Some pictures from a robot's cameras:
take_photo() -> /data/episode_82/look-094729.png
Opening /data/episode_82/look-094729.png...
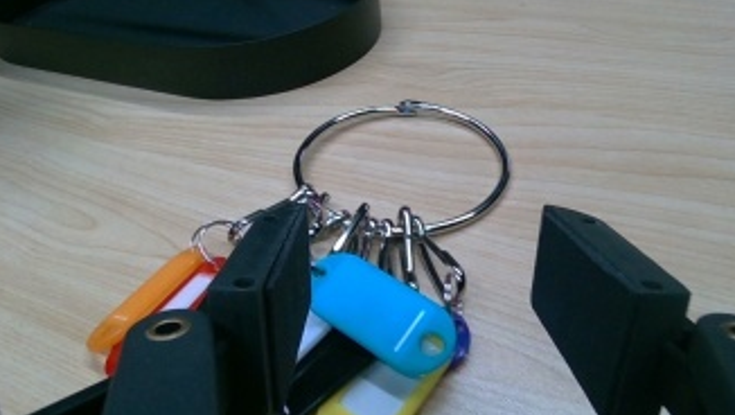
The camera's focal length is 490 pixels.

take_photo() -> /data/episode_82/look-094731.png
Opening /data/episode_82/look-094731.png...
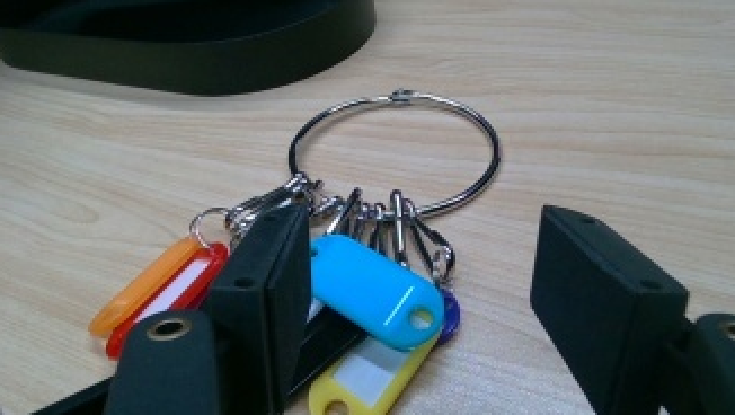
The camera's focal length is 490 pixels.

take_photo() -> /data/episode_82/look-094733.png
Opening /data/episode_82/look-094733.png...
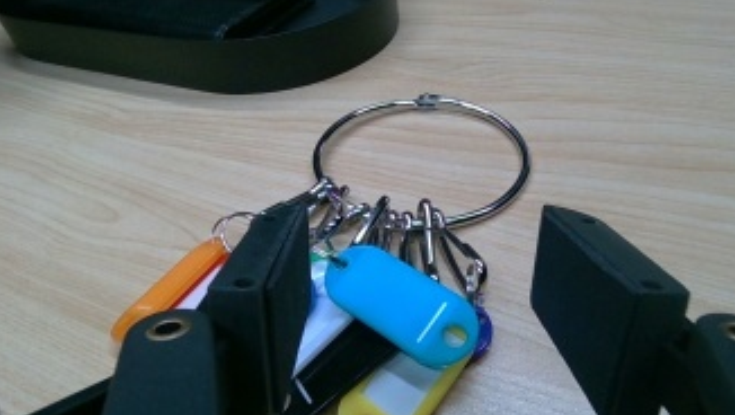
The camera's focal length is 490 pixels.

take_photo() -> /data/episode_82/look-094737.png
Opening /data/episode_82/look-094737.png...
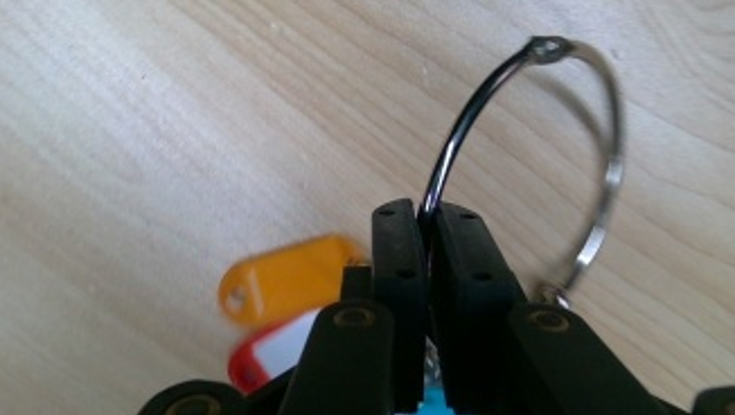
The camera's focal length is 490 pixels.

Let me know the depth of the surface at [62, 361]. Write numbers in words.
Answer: One hundred sixty-seven millimetres
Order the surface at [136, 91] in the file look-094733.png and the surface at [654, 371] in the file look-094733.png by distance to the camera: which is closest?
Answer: The surface at [654, 371] in the file look-094733.png
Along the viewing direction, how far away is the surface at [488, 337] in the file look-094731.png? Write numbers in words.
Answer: One hundred forty-three millimetres
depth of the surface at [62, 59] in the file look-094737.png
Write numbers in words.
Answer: One hundred forty-three millimetres
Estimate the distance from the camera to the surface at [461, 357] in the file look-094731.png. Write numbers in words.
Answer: One hundred thirty-nine millimetres
